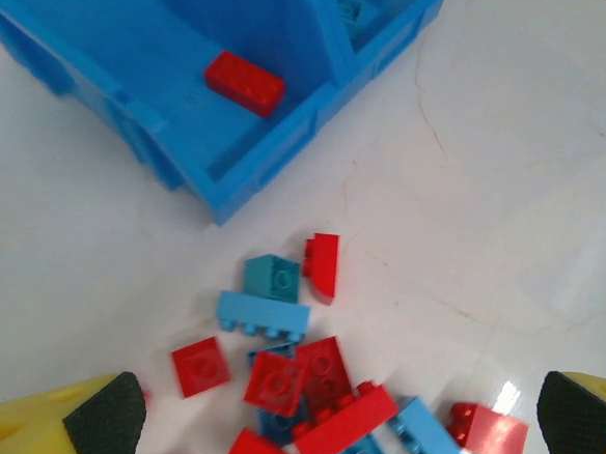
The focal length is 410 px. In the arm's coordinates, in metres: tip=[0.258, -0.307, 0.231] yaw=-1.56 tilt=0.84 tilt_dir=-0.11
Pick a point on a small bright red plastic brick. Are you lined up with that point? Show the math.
Small bright red plastic brick: at (275, 387)
Going straight down, the gripper lands at: (303, 402)
Error right in the image ≈ -0.019 m
Error up in the image ≈ 0.009 m
Image right, in the arm's axes = (cos(yaw), sin(yaw)) = (cos(-1.56), sin(-1.56)) = (0.011, -1.000)
Image up, in the arm's axes = (-sin(yaw), cos(yaw)) = (1.000, 0.011)
Move = error right · image right + error up · image up = -0.019 · (0.011, -1.000) + 0.009 · (1.000, 0.011) = (0.009, 0.019) m
Goal = tip + move = (0.258, -0.307) + (0.009, 0.019) = (0.267, -0.288) m
Length of the move = √(0.009² + 0.019²) = 0.021 m
Lined up (within 0.02 m)? 0.021 ≥ 0.02, so no
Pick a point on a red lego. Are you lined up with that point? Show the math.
Red lego: at (494, 436)
Going straight down, the gripper lands at: (303, 402)
Error right in the image ≈ 0.126 m
Error up in the image ≈ -0.023 m
Image right, in the arm's axes = (cos(yaw), sin(yaw)) = (cos(-1.56), sin(-1.56)) = (0.011, -1.000)
Image up, in the arm's axes = (-sin(yaw), cos(yaw)) = (1.000, 0.011)
Move = error right · image right + error up · image up = 0.126 · (0.011, -1.000) + (-0.023) · (1.000, 0.011) = (-0.022, -0.126) m
Goal = tip + move = (0.258, -0.307) + (-0.022, -0.126) = (0.236, -0.433) m
Length of the move = √((-0.022)² + (-0.126)²) = 0.128 m
Lined up (within 0.02 m)? 0.128 ≥ 0.02, so no
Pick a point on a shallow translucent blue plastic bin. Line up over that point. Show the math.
Shallow translucent blue plastic bin: at (132, 55)
Going straight down, the gripper lands at: (303, 402)
Error right in the image ≈ -0.162 m
Error up in the image ≈ 0.297 m
Image right, in the arm's axes = (cos(yaw), sin(yaw)) = (cos(-1.56), sin(-1.56)) = (0.011, -1.000)
Image up, in the arm's axes = (-sin(yaw), cos(yaw)) = (1.000, 0.011)
Move = error right · image right + error up · image up = -0.162 · (0.011, -1.000) + 0.297 · (1.000, 0.011) = (0.295, 0.165) m
Goal = tip + move = (0.258, -0.307) + (0.295, 0.165) = (0.553, -0.142) m
Length of the move = √(0.295² + 0.165²) = 0.338 m
Already lined up (within 0.02 m)? 0.338 ≥ 0.02, so no
